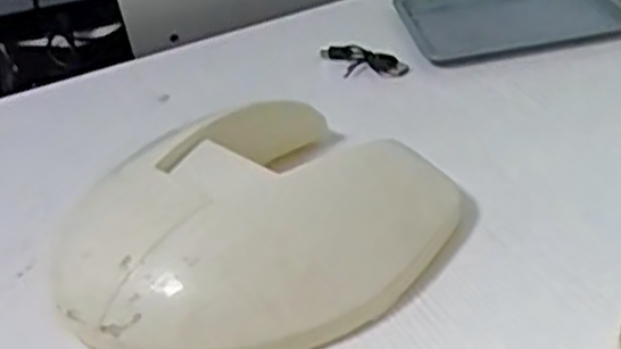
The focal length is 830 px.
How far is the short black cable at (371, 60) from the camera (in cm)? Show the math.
Opposite edges: (320, 50), (409, 70)
Physical span ≈ 6.7 cm
Span in the image = √((409 − 320)² + (70 − 50)²) = 91 px
Distance = focal length × physical span / span in the image = 830 × 6.7 / 91 = 61.1 cm
